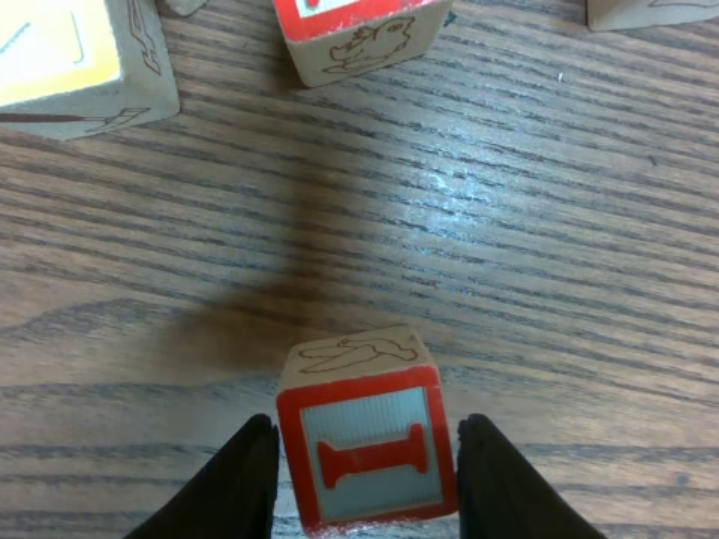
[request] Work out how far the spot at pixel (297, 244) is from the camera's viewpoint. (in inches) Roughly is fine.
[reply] Close to 4 inches.
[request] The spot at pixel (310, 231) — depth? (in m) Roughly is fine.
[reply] It's roughly 0.11 metres from the lens.
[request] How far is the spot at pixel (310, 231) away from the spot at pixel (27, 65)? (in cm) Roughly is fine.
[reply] About 6 centimetres.
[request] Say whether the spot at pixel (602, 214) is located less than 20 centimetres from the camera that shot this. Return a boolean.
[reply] true
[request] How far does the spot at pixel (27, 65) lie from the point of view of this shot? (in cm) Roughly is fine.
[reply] About 8 centimetres.
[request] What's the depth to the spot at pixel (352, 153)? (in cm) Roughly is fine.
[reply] About 11 centimetres from the camera.
